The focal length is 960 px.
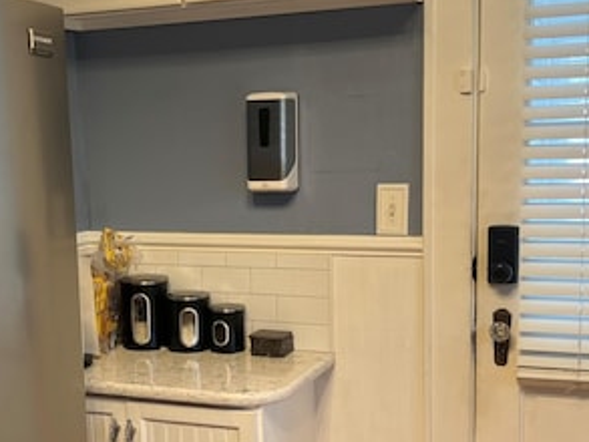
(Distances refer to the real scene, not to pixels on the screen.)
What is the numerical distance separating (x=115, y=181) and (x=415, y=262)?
0.85 m

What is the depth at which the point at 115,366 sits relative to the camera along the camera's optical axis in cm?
230

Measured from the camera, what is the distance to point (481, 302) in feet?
7.58

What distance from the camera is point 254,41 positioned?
2.43m

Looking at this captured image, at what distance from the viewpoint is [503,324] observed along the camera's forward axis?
2.29 m

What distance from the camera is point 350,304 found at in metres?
2.41

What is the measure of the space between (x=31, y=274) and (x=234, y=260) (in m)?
0.93

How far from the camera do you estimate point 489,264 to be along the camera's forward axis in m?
2.28

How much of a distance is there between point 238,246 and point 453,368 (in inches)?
24.4

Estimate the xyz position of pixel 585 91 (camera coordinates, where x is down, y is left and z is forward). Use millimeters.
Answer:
(-276, -623, 2177)

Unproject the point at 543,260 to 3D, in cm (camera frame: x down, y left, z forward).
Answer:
(9, -56, 224)

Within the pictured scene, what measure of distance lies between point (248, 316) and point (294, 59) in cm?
66

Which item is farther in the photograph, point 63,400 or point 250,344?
point 250,344

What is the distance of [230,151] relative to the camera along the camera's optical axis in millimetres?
2482

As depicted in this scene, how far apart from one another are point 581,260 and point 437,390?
454mm

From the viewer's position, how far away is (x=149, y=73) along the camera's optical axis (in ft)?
8.34

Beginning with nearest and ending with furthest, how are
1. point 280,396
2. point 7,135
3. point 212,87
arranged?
point 7,135, point 280,396, point 212,87

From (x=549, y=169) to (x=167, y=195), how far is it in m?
0.97

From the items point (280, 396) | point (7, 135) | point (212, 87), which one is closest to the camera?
point (7, 135)

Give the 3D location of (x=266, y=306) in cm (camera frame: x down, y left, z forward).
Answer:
(22, 7, 248)

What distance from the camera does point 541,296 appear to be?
88.6 inches

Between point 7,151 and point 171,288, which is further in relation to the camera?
point 171,288

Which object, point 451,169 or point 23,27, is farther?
point 451,169
